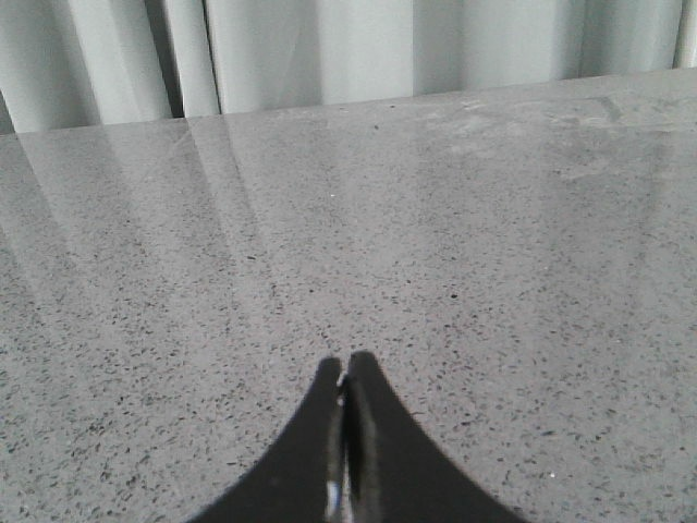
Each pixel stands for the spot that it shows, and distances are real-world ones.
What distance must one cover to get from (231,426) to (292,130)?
0.431 metres

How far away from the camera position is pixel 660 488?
0.575ft

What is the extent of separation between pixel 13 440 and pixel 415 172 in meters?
0.323

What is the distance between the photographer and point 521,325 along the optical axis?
0.832 feet

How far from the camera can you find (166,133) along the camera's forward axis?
2.137ft

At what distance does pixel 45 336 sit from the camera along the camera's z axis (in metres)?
0.292

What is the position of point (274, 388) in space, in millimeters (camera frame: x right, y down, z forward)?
(-34, 61, 234)

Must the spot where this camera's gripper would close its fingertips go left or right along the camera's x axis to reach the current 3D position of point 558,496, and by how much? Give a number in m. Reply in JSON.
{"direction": "right", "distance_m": 0.067}

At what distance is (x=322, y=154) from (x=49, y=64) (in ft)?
1.273

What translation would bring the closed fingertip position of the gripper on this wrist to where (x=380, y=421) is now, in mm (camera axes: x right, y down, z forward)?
(4, -5, -32)

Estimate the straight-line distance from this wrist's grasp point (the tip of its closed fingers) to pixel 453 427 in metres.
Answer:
0.103

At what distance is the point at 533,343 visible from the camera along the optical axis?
24.1 cm

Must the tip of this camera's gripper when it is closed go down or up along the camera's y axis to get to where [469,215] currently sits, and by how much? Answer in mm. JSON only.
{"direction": "up", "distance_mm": 55}

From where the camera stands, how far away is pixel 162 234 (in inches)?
15.36

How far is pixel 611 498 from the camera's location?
0.571ft

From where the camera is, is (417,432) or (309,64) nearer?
(417,432)

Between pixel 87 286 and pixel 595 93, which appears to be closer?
pixel 87 286

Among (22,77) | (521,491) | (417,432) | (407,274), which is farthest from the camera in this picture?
(22,77)

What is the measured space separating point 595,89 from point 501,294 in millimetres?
413

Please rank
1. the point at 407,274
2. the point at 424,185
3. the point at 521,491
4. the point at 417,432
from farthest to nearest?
the point at 424,185 → the point at 407,274 → the point at 521,491 → the point at 417,432

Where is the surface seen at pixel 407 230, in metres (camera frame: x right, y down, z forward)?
(0.036, -0.013, 0.350)

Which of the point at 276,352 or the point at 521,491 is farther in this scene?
the point at 276,352

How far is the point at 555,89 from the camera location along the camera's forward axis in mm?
605

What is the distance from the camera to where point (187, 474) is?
0.200 metres

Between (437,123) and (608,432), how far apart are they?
0.406 m

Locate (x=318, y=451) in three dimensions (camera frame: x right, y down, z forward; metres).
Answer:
(-0.005, 0.029, 0.077)

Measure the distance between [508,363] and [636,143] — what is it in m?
0.294
